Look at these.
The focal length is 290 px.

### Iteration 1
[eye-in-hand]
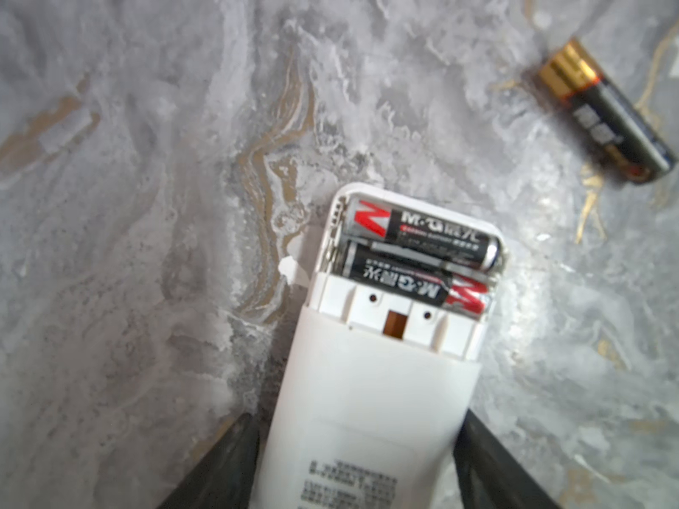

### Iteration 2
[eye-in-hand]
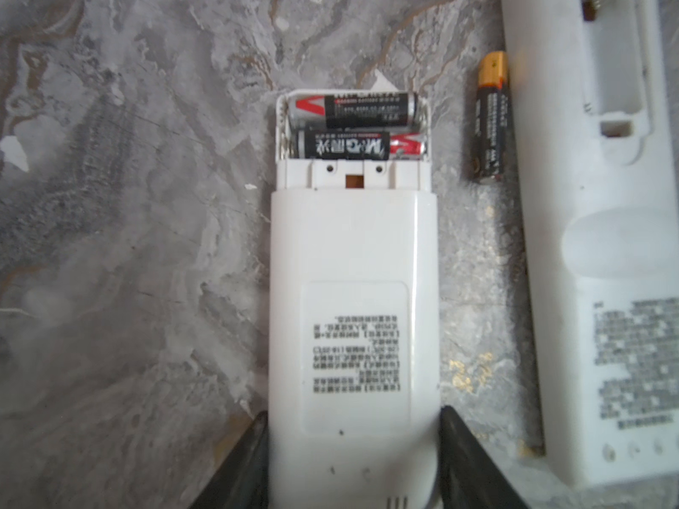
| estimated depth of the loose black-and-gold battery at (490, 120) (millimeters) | 101 |
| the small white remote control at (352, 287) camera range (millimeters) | 86 |
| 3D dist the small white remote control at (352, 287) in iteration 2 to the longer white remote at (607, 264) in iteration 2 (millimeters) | 83 |
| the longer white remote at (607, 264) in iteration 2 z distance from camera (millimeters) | 88 |
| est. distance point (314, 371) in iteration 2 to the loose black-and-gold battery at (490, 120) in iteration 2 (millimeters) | 100 |
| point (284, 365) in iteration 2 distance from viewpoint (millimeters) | 85 |
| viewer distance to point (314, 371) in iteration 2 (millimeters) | 84 |
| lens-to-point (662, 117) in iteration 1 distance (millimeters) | 80 |
